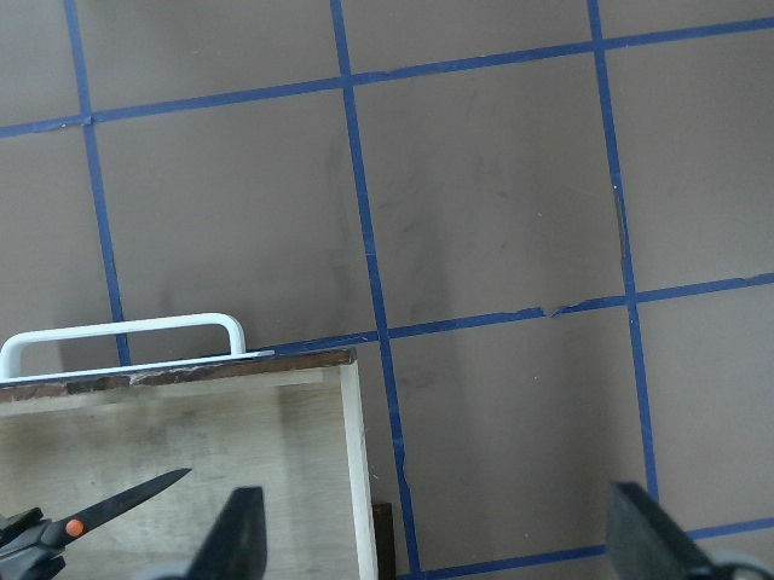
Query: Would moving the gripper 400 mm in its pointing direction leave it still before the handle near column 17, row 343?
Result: No.
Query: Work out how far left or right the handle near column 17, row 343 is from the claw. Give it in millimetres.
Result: left: 272
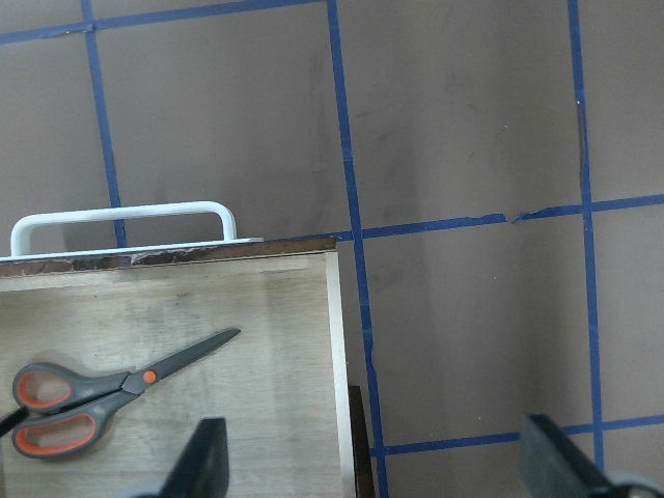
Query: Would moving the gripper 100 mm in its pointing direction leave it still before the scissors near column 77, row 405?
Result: Yes.
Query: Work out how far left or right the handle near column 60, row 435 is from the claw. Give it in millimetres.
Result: left: 227
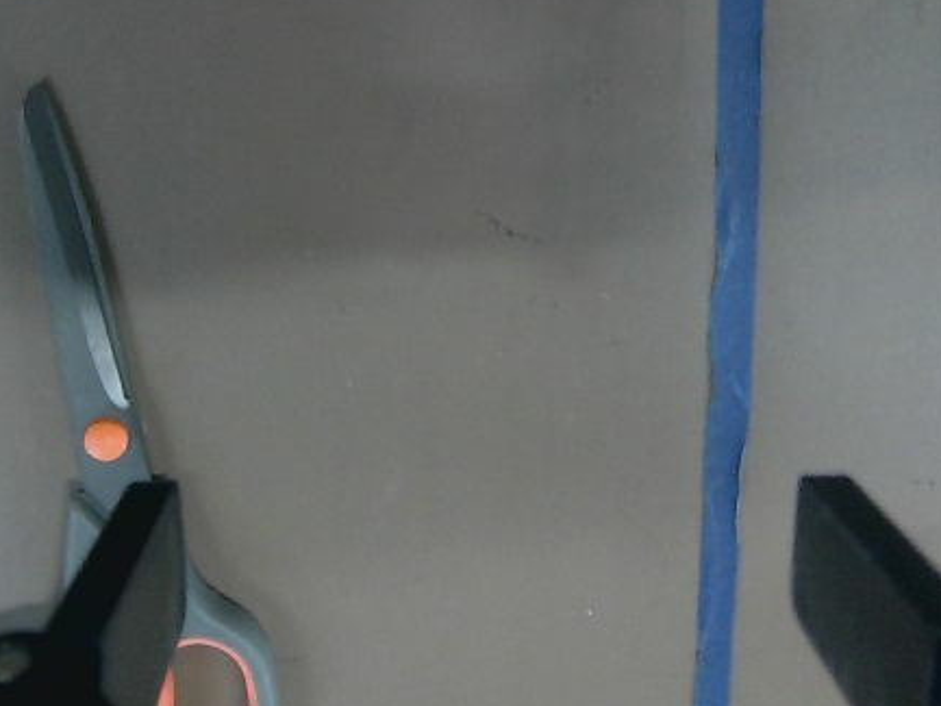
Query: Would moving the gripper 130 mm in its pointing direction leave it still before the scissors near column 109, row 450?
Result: No.
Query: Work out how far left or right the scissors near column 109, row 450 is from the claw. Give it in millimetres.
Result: left: 79
